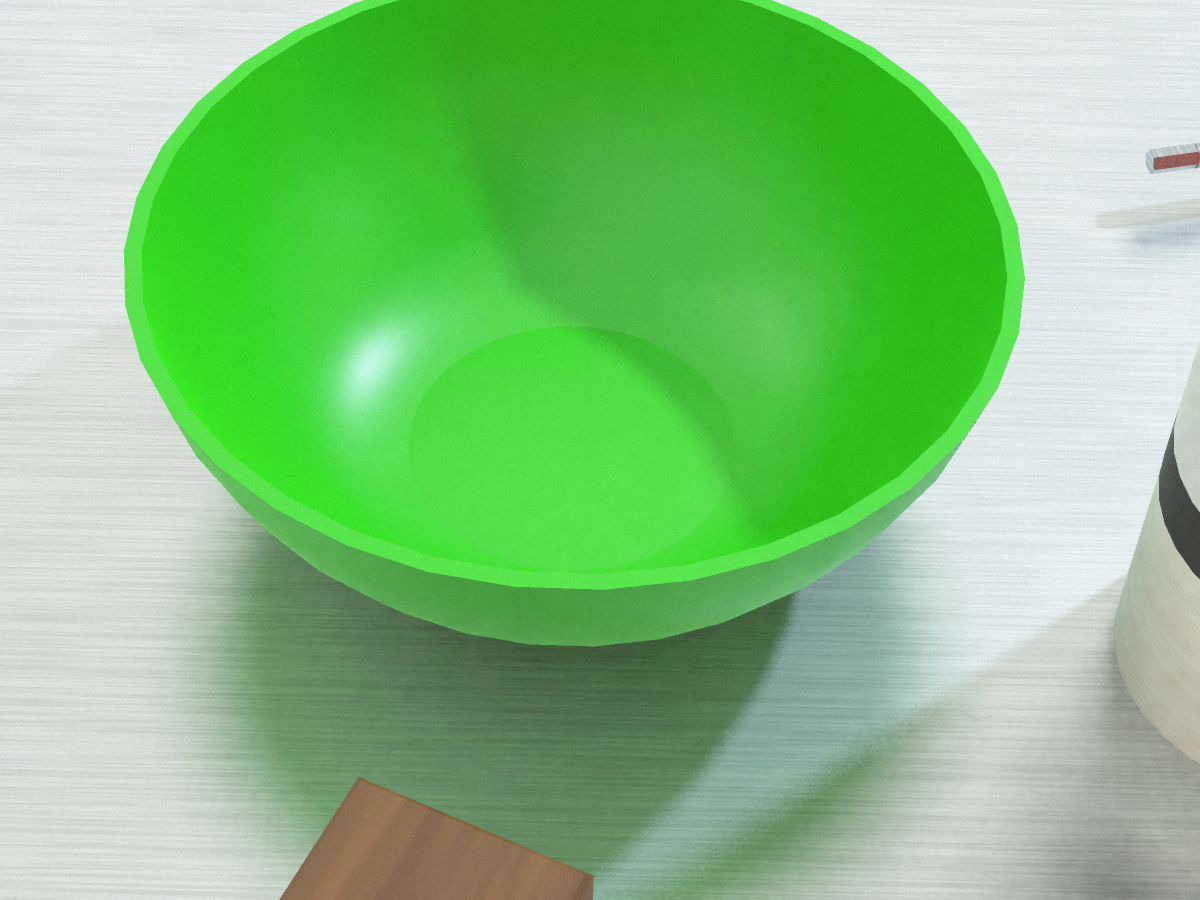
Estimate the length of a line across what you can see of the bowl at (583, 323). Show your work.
Actual span ≈ 14.8 cm
Edge pixels: (130, 323), (1019, 323)
Span in the image = 1019 - 130 = 889 px
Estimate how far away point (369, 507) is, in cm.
41.6
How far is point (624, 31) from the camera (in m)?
0.446
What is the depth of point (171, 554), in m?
0.416
